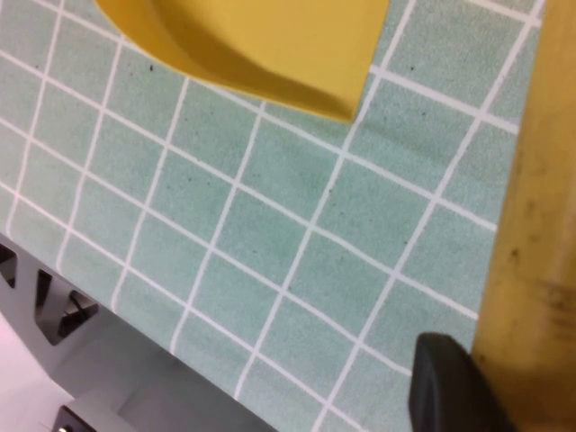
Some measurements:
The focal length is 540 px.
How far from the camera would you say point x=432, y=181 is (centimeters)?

23.8 centimeters

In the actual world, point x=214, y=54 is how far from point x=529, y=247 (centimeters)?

20.9 centimeters

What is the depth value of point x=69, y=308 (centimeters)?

51.0 centimeters

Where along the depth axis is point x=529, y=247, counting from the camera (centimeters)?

9.5 centimeters

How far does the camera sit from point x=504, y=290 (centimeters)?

9.9 centimeters

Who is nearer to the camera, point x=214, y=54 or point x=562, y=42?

Point x=562, y=42

